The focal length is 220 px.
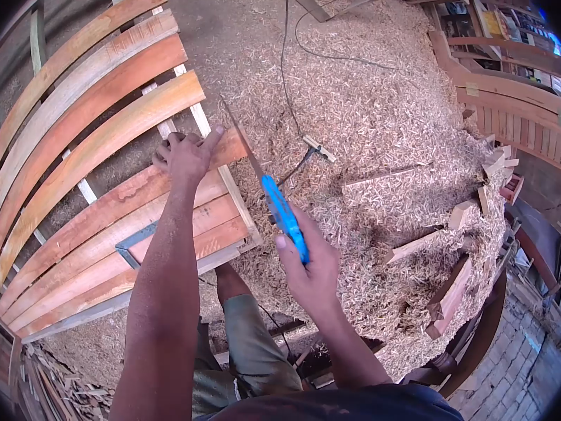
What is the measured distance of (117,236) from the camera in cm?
45.7

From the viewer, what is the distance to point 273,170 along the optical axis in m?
0.806

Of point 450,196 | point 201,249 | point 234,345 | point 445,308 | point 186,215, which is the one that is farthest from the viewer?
point 450,196

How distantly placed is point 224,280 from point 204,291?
18.69 inches

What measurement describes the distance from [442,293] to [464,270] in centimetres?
18.7

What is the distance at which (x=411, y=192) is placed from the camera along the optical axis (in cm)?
63.5

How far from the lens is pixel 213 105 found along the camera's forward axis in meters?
0.723

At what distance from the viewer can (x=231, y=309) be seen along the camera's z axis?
1.897 ft

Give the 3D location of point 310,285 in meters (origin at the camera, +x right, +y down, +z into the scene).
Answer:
(0.039, 0.097, 0.268)

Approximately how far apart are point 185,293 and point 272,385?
36.7 cm

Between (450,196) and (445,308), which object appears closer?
(445,308)

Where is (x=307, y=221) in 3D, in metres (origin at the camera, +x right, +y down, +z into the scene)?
(0.035, 0.015, 0.278)

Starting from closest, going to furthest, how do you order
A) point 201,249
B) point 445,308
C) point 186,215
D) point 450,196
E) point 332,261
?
point 332,261 < point 186,215 < point 445,308 < point 201,249 < point 450,196

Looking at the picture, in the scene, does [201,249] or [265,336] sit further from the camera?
[201,249]

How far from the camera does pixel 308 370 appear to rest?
746 mm

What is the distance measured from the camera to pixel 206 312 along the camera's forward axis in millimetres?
1088

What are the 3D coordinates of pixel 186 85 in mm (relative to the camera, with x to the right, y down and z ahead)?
(-183, -247, 343)

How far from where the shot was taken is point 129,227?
463 millimetres

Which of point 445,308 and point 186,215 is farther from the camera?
point 445,308

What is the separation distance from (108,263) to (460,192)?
1.281 metres

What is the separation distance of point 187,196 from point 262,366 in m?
0.441

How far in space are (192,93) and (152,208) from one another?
0.290 m

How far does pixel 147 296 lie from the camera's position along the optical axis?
184 millimetres
